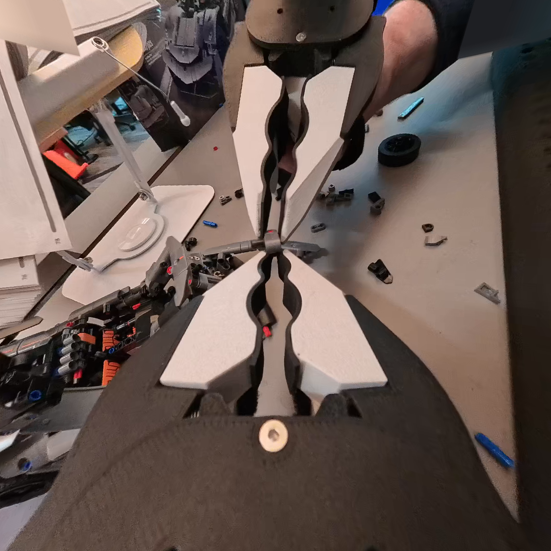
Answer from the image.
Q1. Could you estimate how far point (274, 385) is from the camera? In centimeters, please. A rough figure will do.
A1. Approximately 18 centimeters.

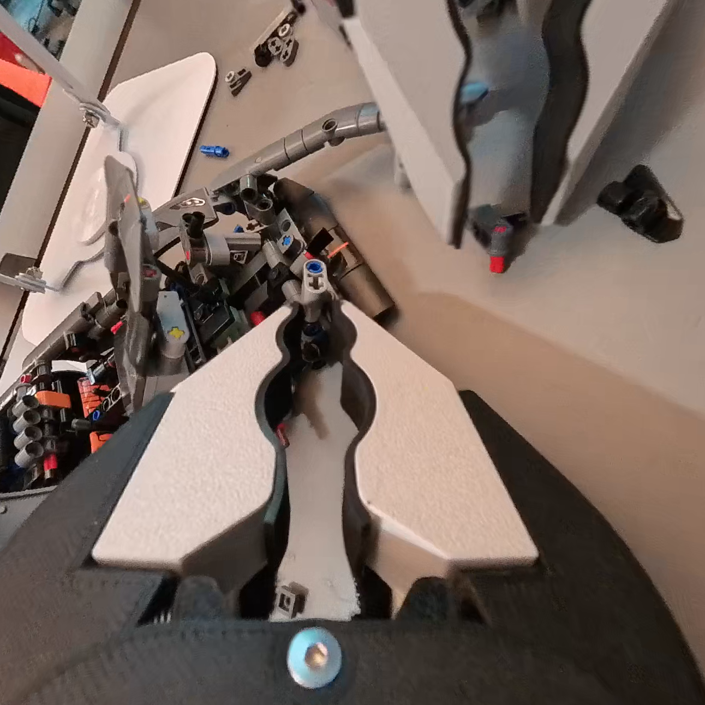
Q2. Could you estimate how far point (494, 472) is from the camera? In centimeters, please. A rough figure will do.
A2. Approximately 8 centimeters.

